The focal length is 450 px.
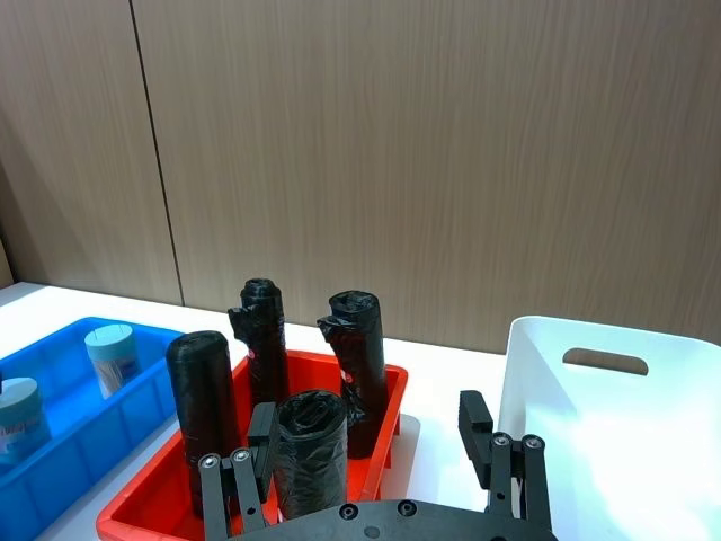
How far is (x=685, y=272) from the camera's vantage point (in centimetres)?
50.0

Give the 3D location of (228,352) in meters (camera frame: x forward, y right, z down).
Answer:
(0.337, -0.099, 0.062)

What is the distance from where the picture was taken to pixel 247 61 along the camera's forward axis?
0.57 metres

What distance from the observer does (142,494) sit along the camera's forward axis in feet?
1.05

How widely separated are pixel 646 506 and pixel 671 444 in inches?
3.50

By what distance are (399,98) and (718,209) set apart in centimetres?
36.9

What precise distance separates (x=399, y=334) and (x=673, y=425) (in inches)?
13.23

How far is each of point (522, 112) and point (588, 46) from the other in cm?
8.7

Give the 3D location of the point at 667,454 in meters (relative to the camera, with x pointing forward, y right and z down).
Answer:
(0.425, 0.300, 0.178)

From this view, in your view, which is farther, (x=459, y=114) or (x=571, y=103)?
(x=459, y=114)

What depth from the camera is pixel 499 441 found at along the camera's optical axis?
136 millimetres

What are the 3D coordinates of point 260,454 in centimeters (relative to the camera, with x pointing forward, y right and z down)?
(13.9, -3.1, 5.8)

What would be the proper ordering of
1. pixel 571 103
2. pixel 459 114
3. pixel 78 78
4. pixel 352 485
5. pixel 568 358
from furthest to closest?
pixel 78 78 > pixel 568 358 > pixel 459 114 > pixel 571 103 > pixel 352 485

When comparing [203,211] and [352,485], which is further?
[203,211]

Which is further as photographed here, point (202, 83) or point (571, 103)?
point (202, 83)

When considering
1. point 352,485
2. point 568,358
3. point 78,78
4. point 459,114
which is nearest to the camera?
point 352,485

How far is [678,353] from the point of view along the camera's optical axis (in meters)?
0.42

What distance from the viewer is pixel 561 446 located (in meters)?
0.45

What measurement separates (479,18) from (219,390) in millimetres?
457

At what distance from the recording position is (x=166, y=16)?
0.58 m

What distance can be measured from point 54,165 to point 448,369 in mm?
705

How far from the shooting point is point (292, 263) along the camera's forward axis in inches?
26.03

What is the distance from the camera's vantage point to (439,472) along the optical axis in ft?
1.38
